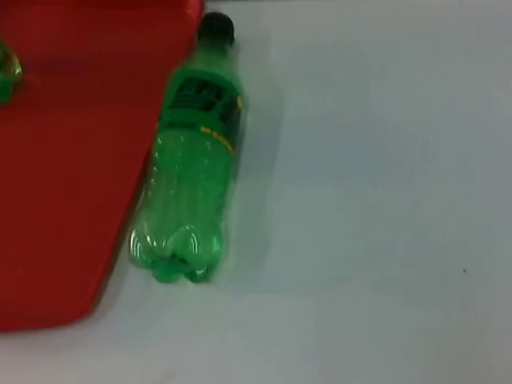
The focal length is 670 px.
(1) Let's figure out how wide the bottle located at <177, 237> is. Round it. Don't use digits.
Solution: Two inches.
